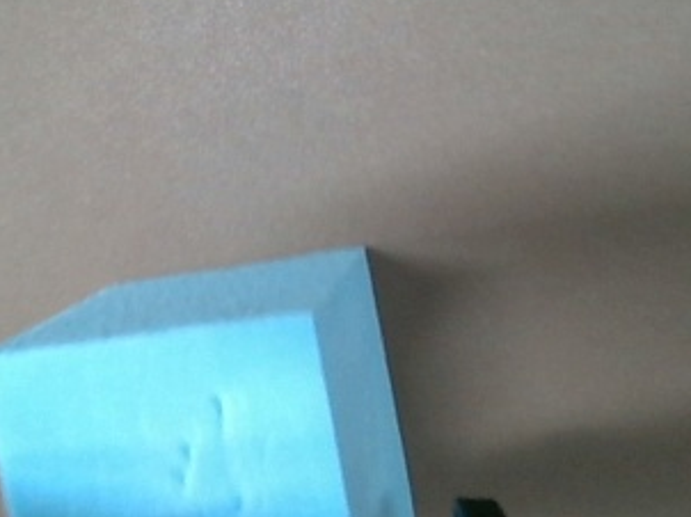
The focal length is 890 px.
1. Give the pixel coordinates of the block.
<197, 499>
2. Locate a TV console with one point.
no TV console visible
